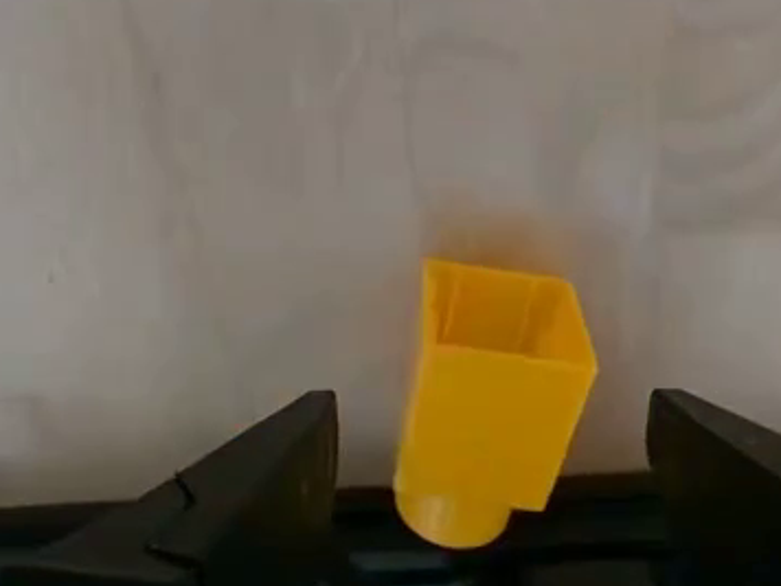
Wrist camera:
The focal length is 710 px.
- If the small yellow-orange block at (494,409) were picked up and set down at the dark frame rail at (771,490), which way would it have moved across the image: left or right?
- right
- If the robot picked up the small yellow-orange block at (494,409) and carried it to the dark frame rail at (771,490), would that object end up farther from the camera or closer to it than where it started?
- closer
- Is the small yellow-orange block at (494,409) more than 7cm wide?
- no
